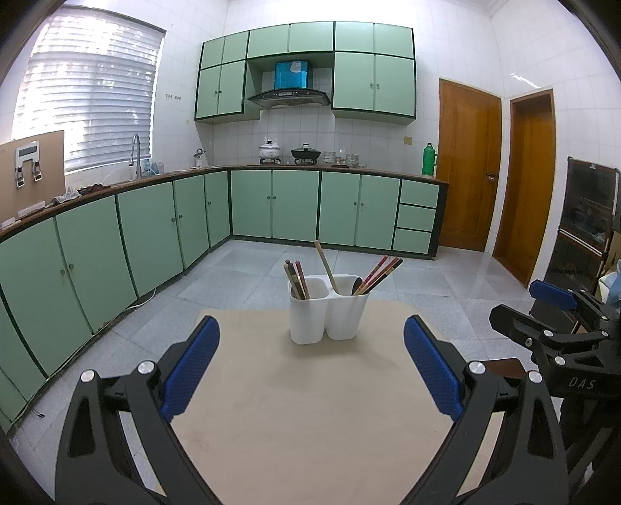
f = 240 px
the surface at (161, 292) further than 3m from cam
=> No.
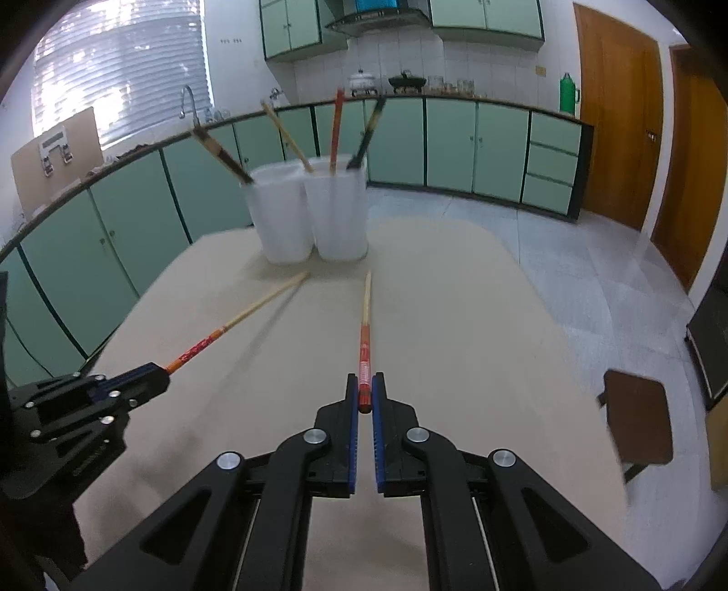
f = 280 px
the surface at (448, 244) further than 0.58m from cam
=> No.
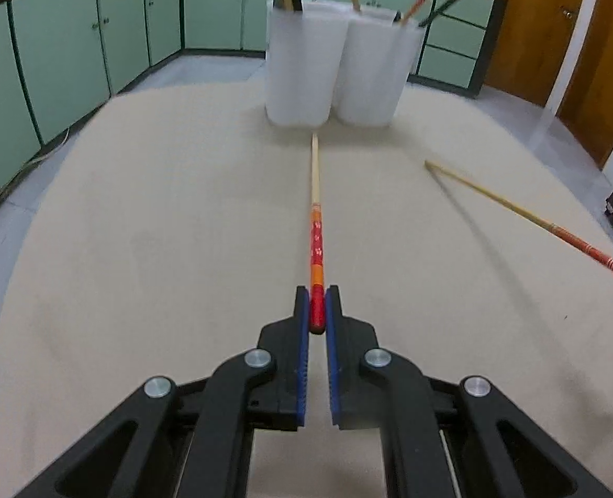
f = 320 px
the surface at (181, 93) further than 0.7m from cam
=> No.
